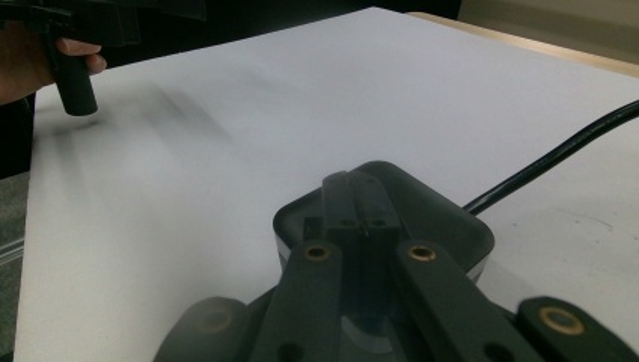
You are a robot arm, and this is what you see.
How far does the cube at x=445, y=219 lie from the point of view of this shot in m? 0.110 m
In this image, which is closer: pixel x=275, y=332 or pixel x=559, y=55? pixel x=275, y=332
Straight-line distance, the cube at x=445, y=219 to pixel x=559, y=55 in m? 0.453 m
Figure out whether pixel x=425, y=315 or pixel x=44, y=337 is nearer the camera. pixel x=425, y=315
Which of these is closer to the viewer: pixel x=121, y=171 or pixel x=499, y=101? pixel x=121, y=171
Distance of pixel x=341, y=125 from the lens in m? 0.271 m
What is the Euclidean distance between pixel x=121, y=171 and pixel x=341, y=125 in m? 0.171 m
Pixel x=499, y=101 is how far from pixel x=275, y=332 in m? 0.303 m
